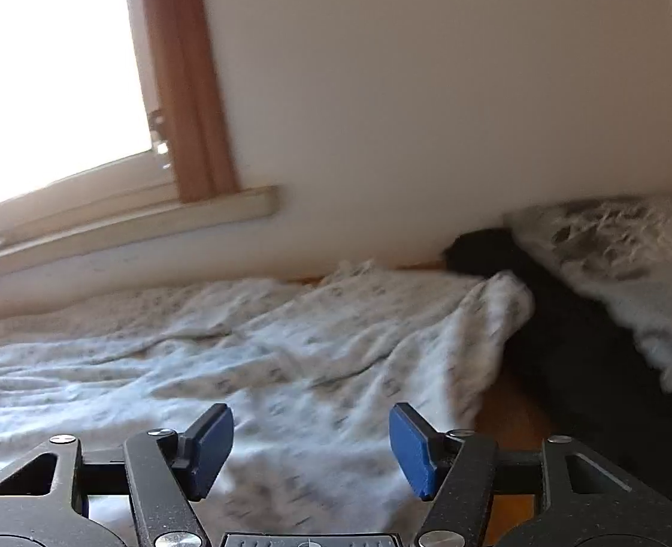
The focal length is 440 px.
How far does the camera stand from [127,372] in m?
0.32

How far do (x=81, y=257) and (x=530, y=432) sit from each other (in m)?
0.54

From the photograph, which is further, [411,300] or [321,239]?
[321,239]

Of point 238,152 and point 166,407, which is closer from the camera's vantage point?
point 166,407

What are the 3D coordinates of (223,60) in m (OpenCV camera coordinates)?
(-0.121, -0.236, 0.446)

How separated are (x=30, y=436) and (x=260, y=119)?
381mm

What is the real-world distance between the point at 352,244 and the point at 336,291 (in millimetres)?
133

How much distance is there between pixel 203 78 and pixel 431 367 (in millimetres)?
387

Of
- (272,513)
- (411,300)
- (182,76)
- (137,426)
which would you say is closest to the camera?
(272,513)

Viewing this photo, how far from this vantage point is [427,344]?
269 mm

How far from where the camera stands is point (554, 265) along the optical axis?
35.6 cm

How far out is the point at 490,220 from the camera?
495 mm

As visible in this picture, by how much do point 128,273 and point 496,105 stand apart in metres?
0.48

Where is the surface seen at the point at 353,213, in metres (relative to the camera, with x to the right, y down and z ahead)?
(0.019, -0.067, 0.497)

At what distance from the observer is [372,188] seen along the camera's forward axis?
1.603 ft

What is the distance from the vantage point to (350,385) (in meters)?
0.27

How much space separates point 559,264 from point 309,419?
25.3 centimetres

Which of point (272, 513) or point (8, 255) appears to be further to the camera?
point (8, 255)

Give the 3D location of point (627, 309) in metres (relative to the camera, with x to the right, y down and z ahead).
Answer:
(0.184, 0.020, 0.239)

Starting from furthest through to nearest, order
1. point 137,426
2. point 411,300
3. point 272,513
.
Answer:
point 411,300, point 137,426, point 272,513

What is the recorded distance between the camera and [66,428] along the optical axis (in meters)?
0.24

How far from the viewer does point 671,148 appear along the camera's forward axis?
0.46m

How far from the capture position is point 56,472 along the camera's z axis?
6.2 centimetres
